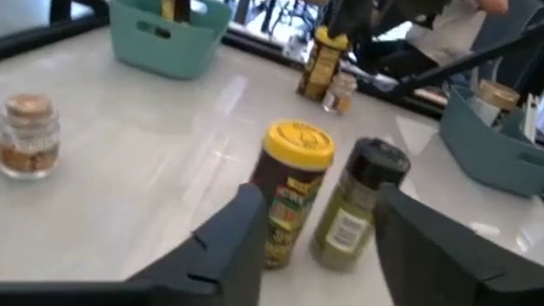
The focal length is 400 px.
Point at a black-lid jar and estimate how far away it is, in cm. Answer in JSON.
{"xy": [359, 205], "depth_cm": 28.8}
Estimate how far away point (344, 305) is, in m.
0.276
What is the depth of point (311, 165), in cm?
25.3
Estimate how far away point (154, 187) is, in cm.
31.5
